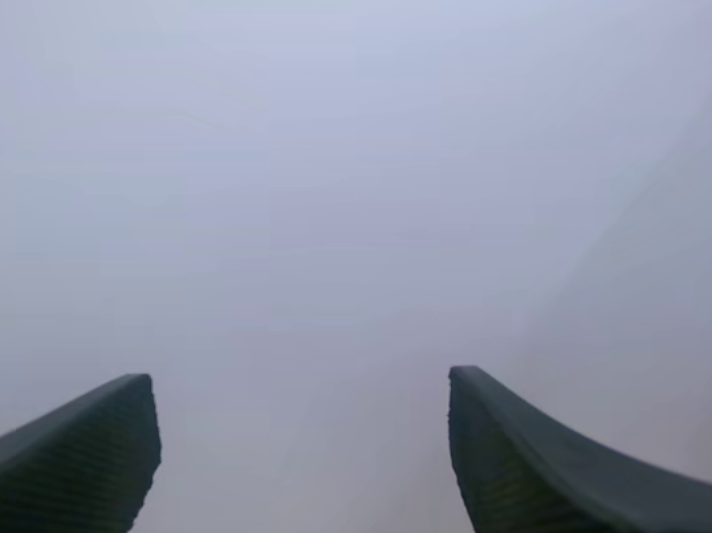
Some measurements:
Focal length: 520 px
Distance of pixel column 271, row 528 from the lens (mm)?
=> about 428 mm
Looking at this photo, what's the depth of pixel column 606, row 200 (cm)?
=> about 45.0 cm
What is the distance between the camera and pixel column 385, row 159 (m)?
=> about 0.375 m
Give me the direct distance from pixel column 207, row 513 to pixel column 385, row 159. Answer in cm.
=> about 31.0 cm
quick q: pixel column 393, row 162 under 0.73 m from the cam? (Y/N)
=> Y
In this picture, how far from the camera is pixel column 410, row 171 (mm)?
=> about 384 mm
